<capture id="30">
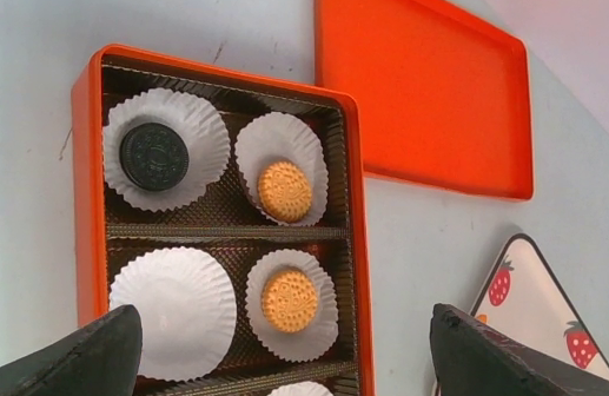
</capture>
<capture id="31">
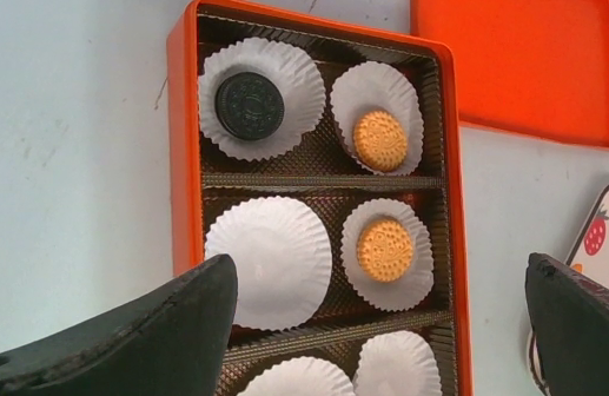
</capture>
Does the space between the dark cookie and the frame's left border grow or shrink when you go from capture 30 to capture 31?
grow
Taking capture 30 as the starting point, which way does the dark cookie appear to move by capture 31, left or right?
right
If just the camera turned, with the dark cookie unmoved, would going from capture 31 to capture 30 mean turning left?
no
